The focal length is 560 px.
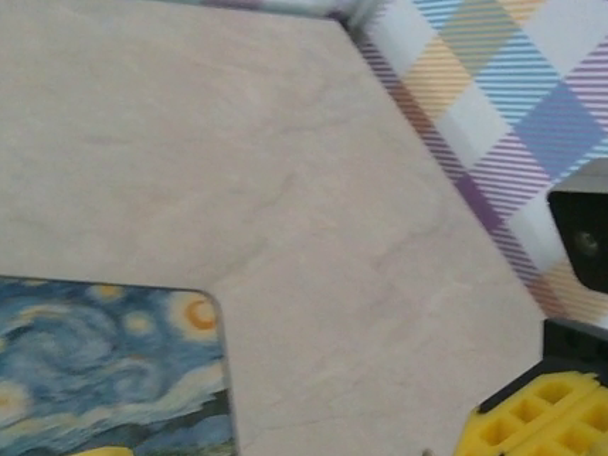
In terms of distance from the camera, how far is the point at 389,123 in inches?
28.52

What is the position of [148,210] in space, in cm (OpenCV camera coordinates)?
(-12.4, -1.3, 46.3)

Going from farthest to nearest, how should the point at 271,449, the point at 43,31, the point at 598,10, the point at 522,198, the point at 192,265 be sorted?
the point at 522,198 → the point at 598,10 → the point at 43,31 → the point at 192,265 → the point at 271,449

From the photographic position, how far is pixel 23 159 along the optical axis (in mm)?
437

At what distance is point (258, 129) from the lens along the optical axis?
58.9cm

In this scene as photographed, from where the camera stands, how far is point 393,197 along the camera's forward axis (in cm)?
63.4

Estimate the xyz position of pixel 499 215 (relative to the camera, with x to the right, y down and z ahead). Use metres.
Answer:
(0.272, -0.017, 0.754)

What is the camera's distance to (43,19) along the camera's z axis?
0.534 metres

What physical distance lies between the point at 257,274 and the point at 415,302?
17.1 cm

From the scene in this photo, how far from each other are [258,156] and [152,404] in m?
0.319

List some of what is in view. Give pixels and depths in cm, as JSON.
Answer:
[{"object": "tin", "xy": [58, 383], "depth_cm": 27.9}]

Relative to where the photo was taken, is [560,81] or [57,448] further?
[560,81]

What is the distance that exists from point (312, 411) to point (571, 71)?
51.1 centimetres

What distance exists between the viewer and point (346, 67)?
75.6 centimetres

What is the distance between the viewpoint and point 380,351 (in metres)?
0.489

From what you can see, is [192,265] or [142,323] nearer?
[142,323]

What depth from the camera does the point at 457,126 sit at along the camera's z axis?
783 mm

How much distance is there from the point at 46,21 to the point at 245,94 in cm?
19.3
